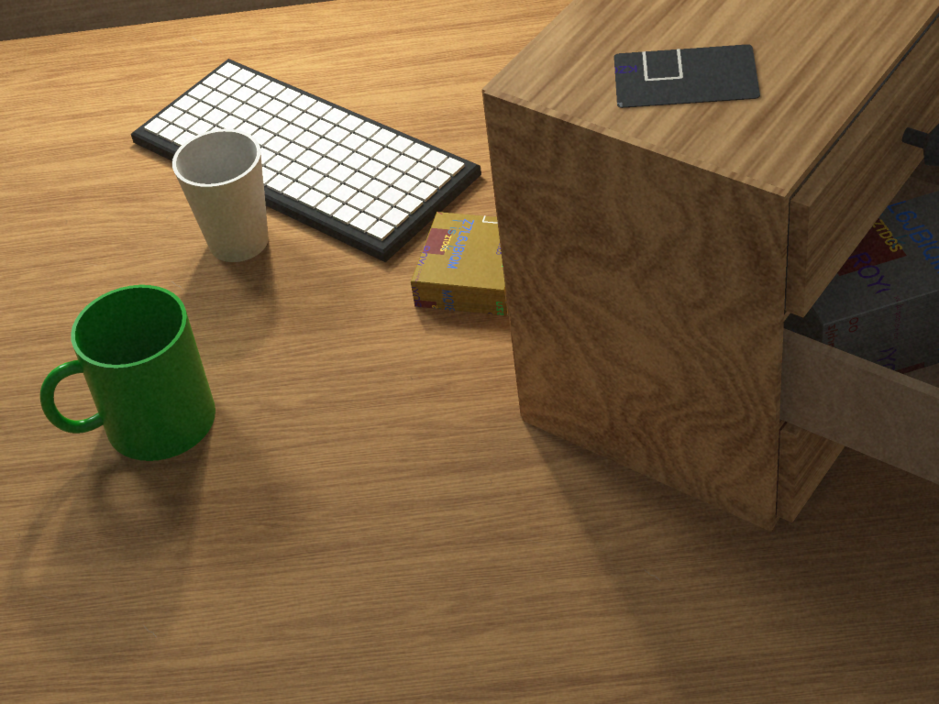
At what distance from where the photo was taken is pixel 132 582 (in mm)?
1217

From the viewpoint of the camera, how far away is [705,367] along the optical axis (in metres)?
1.115

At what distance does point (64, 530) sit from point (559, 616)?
0.372 metres

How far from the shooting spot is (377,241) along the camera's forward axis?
142.0 cm

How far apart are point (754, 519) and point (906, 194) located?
267 mm

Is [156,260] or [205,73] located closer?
[156,260]

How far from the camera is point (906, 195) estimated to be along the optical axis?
1.255 m

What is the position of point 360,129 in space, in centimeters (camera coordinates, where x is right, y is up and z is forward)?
(-9.6, 19.6, 152.1)

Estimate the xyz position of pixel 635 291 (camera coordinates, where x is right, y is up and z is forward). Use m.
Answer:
(0.107, 0.039, 1.107)

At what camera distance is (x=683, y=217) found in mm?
1034

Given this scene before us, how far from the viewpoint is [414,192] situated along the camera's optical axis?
57.23 inches

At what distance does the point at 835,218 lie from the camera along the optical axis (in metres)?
1.026

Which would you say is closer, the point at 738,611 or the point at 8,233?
the point at 738,611

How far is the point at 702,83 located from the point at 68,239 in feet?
2.149

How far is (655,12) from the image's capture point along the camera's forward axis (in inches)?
43.64

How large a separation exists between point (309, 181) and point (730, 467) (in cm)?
49.4

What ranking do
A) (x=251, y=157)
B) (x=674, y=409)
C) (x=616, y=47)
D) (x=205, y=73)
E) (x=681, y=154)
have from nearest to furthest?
(x=681, y=154) < (x=616, y=47) < (x=674, y=409) < (x=251, y=157) < (x=205, y=73)

